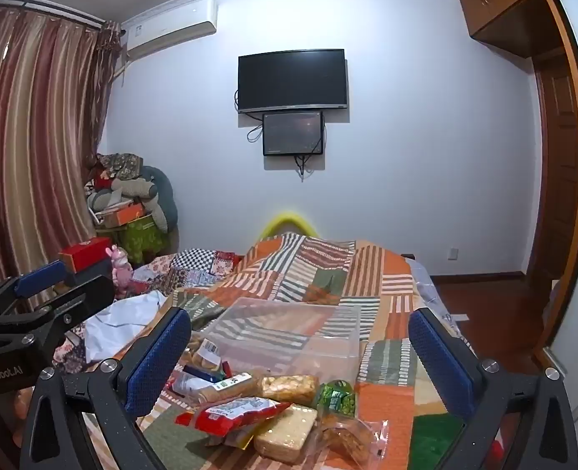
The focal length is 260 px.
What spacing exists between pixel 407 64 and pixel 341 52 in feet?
1.573

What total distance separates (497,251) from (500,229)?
0.200 metres

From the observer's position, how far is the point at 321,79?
1.445 metres

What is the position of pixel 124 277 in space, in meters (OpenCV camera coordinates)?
(-0.802, 0.202, 1.057)

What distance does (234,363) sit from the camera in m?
0.386

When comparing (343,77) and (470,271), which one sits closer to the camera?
(343,77)

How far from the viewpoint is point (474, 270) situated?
172.0 centimetres

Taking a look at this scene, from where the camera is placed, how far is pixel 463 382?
6.0 cm

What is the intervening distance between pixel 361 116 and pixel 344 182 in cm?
47.4

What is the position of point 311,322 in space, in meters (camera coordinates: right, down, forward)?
(0.045, 0.181, 0.511)

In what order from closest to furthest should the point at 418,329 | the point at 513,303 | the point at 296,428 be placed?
the point at 418,329, the point at 296,428, the point at 513,303

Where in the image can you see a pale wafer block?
(286, 431)

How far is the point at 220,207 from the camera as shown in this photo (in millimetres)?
1855

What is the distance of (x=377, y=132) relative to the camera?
1.558 meters

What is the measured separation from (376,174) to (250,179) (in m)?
0.868

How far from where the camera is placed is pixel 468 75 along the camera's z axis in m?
1.299

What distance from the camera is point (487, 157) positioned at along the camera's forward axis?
57.28 inches

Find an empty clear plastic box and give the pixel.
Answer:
[290, 334]

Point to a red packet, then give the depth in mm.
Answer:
[235, 415], 206 mm

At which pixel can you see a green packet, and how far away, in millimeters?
[337,396], 285 millimeters
